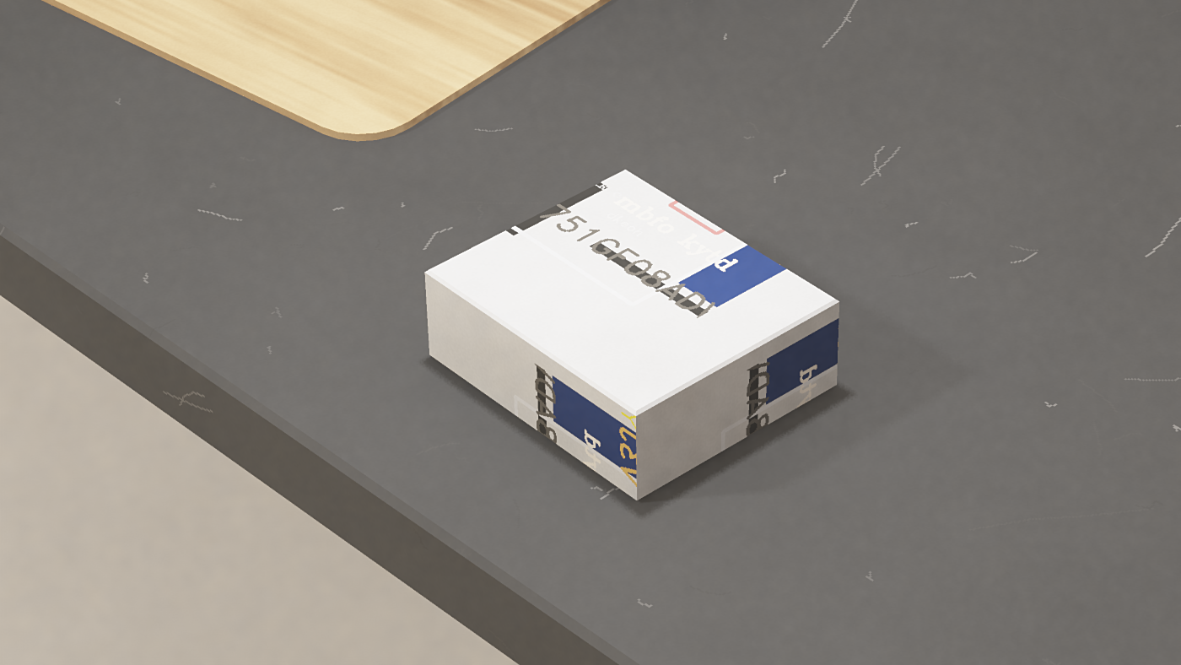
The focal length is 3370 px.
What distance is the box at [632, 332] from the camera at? 86 cm
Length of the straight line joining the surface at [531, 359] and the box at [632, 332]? 3 cm
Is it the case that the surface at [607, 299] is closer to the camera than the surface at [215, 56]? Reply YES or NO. YES
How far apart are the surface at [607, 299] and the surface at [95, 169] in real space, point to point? 18 cm
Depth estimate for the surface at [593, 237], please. 89 cm
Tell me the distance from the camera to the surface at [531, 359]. 86 cm
